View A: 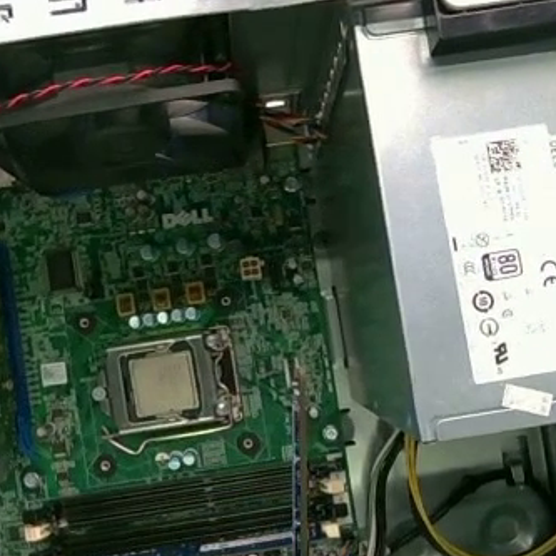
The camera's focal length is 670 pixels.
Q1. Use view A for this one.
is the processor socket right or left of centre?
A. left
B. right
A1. A

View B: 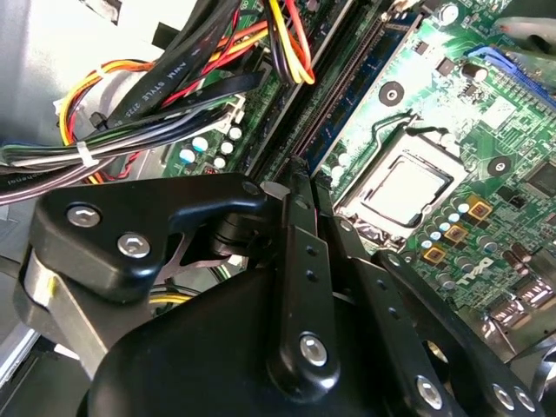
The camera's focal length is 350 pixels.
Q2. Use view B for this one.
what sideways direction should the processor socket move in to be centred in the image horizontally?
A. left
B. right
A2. A

